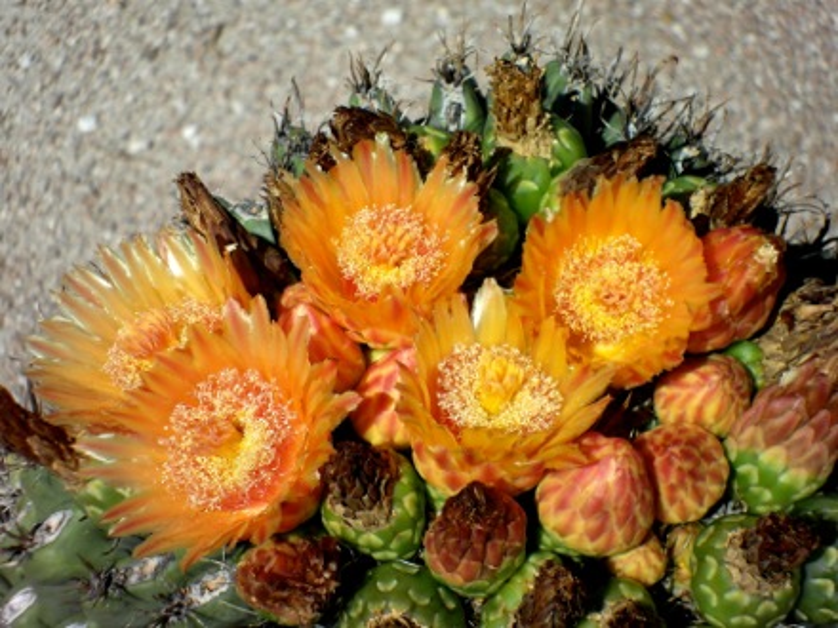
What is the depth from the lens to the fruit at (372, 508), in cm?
79.3
